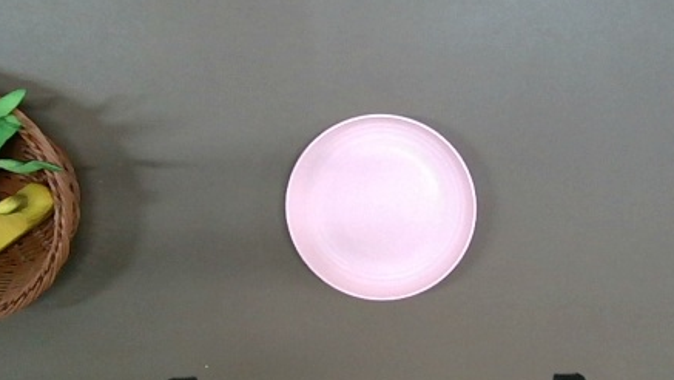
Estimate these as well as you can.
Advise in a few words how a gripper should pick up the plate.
Grip the rim, keep it level
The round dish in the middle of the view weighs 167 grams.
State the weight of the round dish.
The round dish weighs 167 grams.
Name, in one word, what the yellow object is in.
Basket
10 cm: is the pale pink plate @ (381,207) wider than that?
yes
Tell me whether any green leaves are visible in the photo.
Yes, there are green leaves at the left edge.
